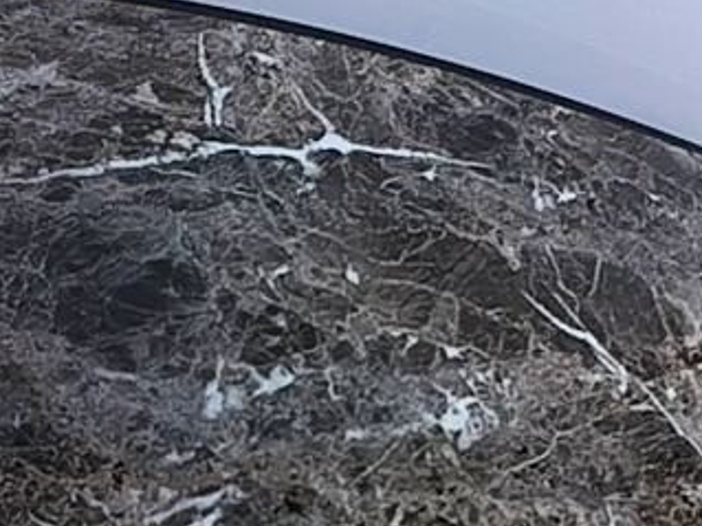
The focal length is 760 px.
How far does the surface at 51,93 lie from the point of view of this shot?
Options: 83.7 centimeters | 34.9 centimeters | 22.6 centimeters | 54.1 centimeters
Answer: 34.9 centimeters
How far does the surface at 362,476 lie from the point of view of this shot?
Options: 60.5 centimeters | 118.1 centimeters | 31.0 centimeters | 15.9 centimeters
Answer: 31.0 centimeters
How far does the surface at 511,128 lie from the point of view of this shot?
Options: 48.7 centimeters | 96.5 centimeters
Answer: 48.7 centimeters
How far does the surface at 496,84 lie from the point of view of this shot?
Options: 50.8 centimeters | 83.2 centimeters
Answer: 50.8 centimeters
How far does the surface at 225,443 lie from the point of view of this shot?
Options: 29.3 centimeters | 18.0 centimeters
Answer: 29.3 centimeters
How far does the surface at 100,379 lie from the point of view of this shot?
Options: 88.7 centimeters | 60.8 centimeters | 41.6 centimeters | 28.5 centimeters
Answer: 28.5 centimeters
